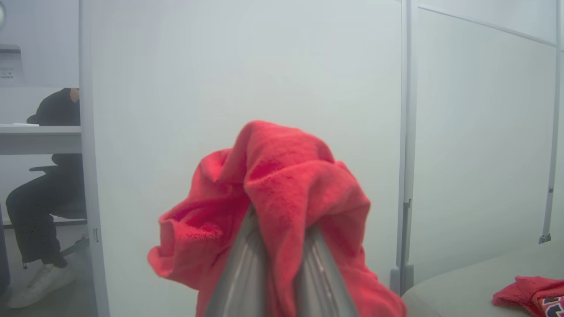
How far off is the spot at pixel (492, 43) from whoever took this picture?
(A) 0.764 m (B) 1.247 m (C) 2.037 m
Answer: A
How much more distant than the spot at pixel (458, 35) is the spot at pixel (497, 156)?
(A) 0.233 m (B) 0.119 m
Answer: B
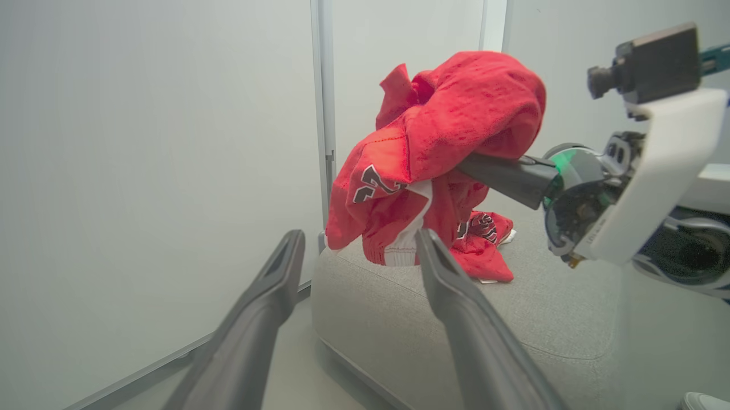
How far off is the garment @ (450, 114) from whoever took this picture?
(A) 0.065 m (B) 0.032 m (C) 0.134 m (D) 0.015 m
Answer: C
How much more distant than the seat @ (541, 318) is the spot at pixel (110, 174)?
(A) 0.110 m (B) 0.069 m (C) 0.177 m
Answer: A
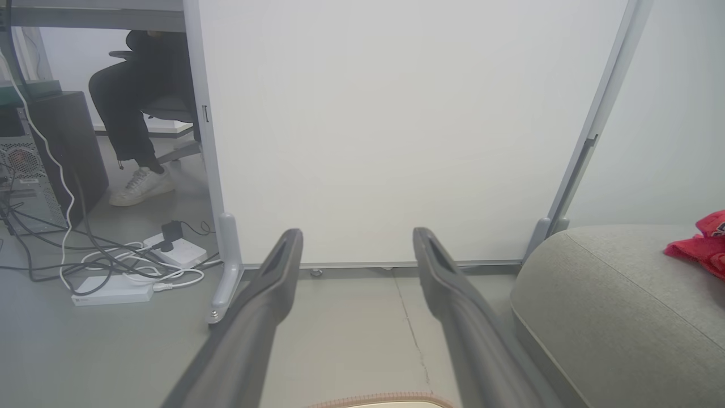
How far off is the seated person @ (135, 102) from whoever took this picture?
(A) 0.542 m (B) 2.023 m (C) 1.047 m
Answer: C
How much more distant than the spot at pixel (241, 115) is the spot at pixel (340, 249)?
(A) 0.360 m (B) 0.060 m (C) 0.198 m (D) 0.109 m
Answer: C
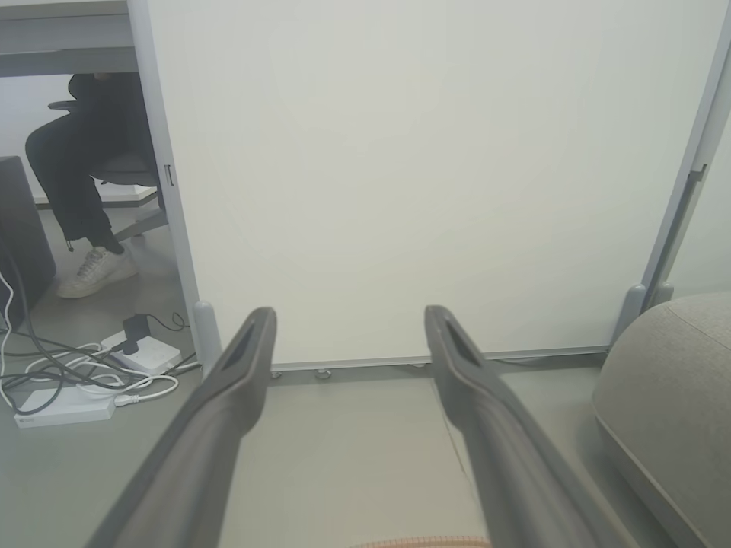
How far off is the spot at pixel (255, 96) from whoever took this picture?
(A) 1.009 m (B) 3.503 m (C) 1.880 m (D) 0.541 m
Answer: D
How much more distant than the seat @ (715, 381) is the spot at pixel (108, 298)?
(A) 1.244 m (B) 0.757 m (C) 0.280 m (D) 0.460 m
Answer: B
